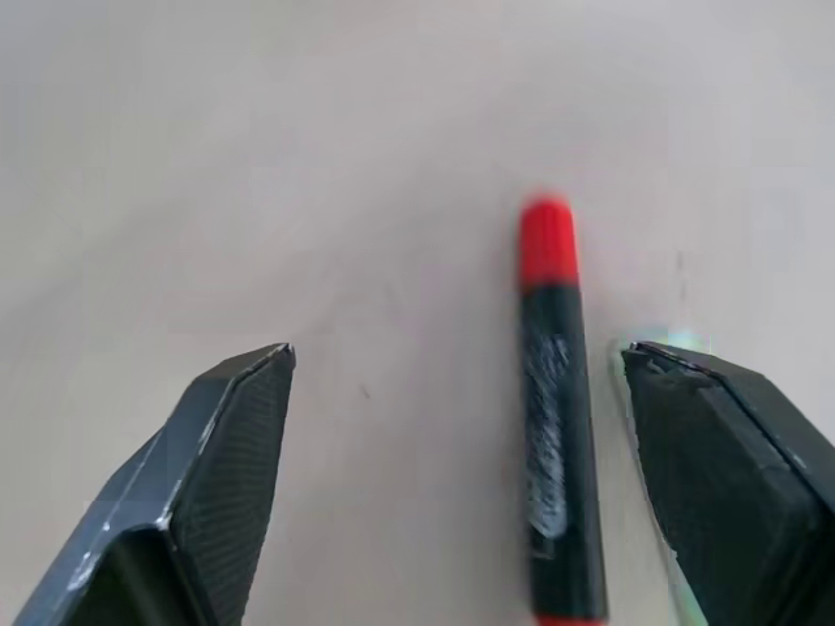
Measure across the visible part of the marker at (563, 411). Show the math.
Physical size: about 1.5 cm
Edges: (525, 415), (589, 409)
Size in the image = sqrt((589 - 525)^2 + (415 - 409)^2) = 64 px
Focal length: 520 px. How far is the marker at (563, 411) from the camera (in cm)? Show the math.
Depth = focal length * physical size / size in the image = 520 * 1.5 / 64 = 12.2 cm
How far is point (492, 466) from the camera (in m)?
0.124
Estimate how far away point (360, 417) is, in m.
0.122
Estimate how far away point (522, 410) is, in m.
0.130
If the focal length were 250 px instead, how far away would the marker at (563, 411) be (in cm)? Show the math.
Depth = focal length * physical size / size in the image = 250 * 1.5 / 64 = 5.9 cm
